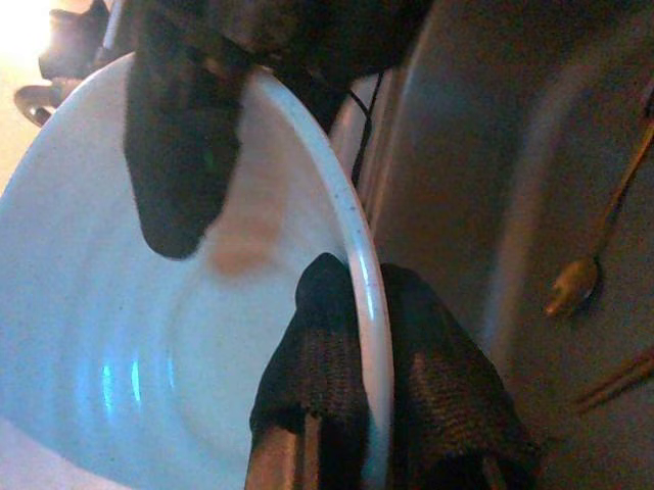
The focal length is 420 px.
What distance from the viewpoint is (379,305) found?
0.214 feet

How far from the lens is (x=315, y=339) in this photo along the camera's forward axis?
0.212 feet

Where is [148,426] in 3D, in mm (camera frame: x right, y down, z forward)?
(-69, 67, 155)

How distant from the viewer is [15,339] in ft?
0.52

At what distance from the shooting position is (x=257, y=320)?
0.14 metres

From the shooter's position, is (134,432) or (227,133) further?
(134,432)

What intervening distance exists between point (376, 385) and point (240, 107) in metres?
0.07

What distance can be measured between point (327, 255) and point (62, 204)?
4.89 inches

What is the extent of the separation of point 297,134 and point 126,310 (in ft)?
0.42

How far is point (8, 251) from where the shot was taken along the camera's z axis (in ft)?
0.51

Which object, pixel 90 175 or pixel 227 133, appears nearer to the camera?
pixel 227 133

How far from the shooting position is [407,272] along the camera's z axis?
0.08 m

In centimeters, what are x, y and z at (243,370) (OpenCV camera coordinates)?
(-2.9, 4.1, 14.0)

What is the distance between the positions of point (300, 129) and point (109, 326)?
5.36 inches

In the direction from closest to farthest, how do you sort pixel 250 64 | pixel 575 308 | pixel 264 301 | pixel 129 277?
pixel 250 64, pixel 264 301, pixel 129 277, pixel 575 308

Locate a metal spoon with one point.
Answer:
(582, 277)

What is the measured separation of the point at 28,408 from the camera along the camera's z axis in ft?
0.51

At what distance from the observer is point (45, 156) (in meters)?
0.15
